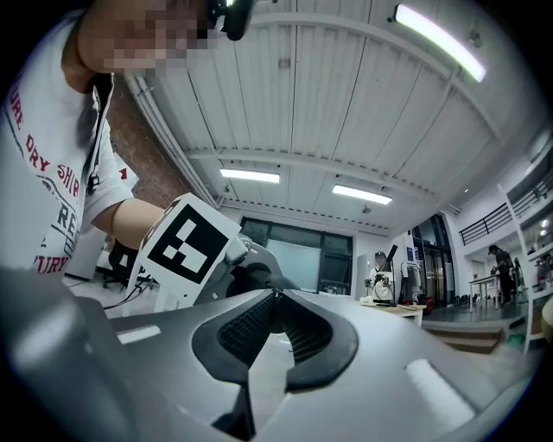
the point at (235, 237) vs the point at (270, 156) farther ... the point at (270, 156)
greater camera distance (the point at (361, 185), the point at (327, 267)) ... the point at (327, 267)
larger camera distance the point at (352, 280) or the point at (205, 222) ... the point at (352, 280)
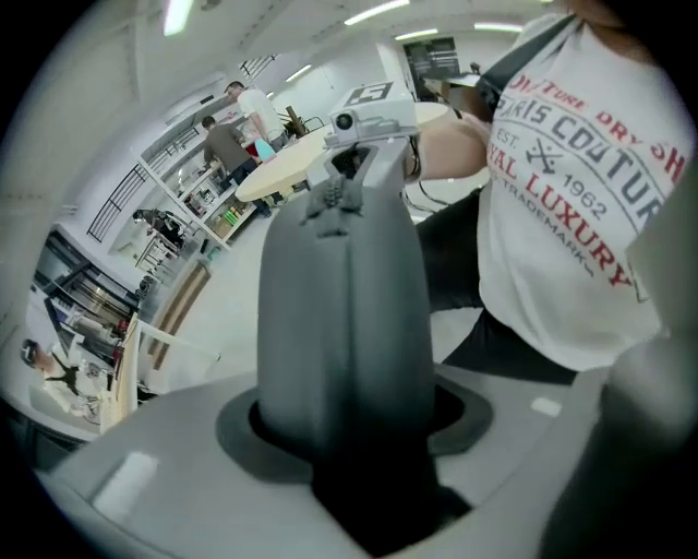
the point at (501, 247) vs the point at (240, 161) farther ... the point at (240, 161)
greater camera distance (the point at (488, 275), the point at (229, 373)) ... the point at (229, 373)
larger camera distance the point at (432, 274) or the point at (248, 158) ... the point at (248, 158)
